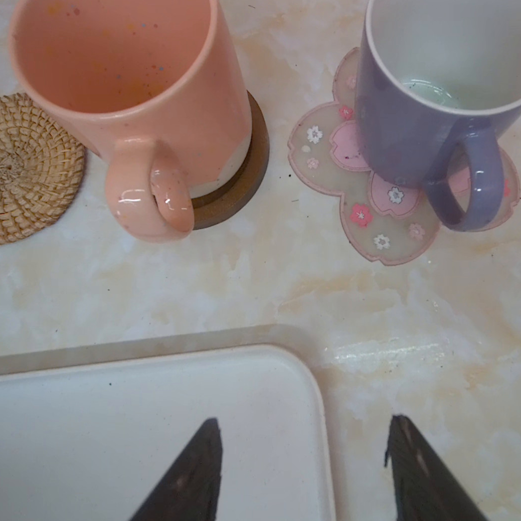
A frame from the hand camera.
Q1. Sideways adjustment for the dark brown coaster seen at (224,202) in cm? A rough figure will do. Don't use digits.
A1. Left five centimetres

Q2. With a tolerance of 3 centimetres, is the gripper pointed at the pink flower coaster seen at (388,218)? Answer yes or no.
A2. No

Q3. In the image seen by the wrist camera, must the arm shift upward or downward to aim at the dark brown coaster seen at (224,202)?
A3. Up

Q4. Is the peach mug seen at (121,45) within a radius of 9.7 centimetres around the gripper fingertips? Answer yes or no.
A4. No

Q5. side-to-side offset of the lavender mug seen at (462,45) from fingertips
(Unit: cm) A rough figure will do. Don't use digits.
A5. Right nine centimetres

